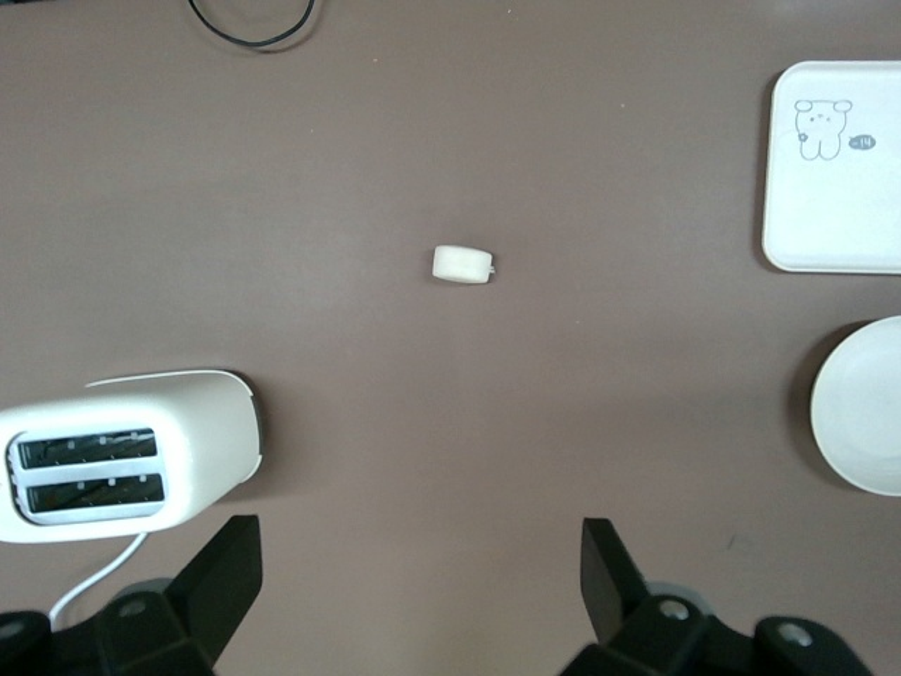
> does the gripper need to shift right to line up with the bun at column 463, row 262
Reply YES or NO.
YES
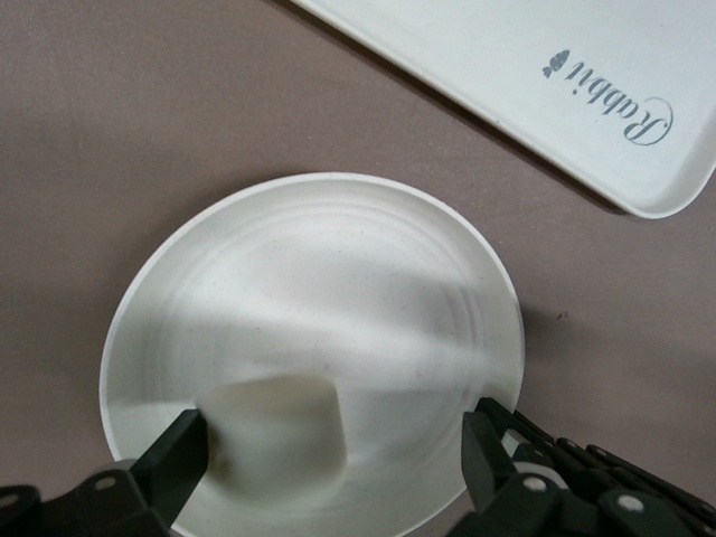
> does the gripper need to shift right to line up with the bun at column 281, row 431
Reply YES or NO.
NO
